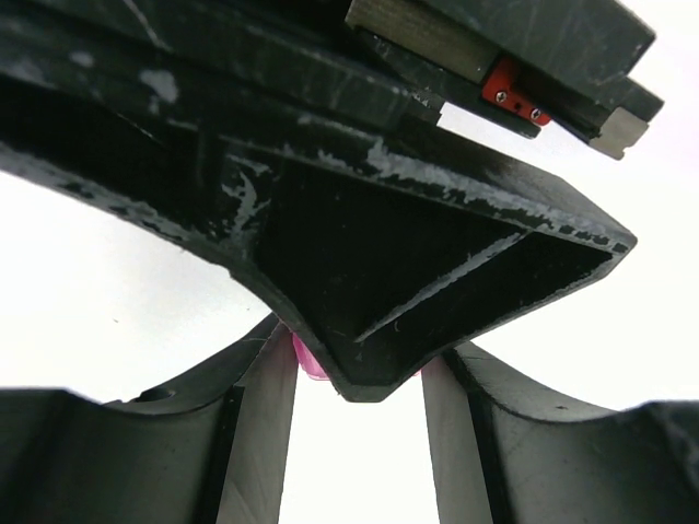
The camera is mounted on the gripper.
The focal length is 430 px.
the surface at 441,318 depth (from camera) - 9.7 centimeters
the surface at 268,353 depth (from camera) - 10.0 centimeters
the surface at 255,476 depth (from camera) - 8.6 centimeters
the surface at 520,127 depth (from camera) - 8.2 centimeters
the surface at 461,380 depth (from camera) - 8.5 centimeters
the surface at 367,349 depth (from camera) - 9.6 centimeters
